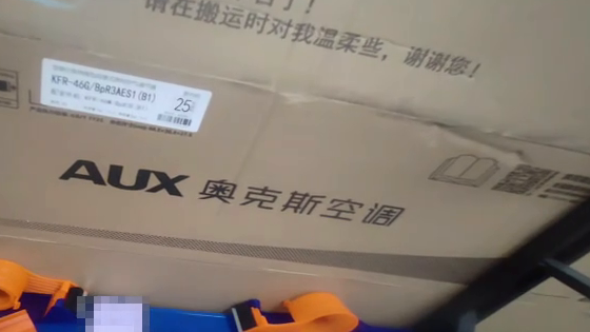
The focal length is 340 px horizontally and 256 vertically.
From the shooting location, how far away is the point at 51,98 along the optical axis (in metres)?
0.25

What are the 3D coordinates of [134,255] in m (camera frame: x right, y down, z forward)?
(-0.196, 0.149, 0.384)

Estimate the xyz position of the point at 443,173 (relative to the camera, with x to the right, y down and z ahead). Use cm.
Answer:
(14.2, 1.5, 43.8)

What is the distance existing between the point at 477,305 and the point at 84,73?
2.113ft

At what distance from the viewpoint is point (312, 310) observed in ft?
1.58

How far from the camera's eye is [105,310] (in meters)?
0.38

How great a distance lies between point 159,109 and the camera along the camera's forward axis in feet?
0.97

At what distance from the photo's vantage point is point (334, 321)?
0.50m

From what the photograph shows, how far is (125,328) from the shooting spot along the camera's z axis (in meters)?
0.38

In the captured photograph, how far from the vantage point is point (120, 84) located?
0.27 meters

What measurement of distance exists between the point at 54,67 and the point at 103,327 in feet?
1.39

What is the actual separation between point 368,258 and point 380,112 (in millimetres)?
254

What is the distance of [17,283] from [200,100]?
0.36 m

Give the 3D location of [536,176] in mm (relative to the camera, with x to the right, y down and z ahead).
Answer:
(237, 23, 483)

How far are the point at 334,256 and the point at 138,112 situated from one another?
0.35 m

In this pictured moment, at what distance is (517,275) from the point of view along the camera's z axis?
0.55 m

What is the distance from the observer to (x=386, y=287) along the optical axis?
0.54 meters
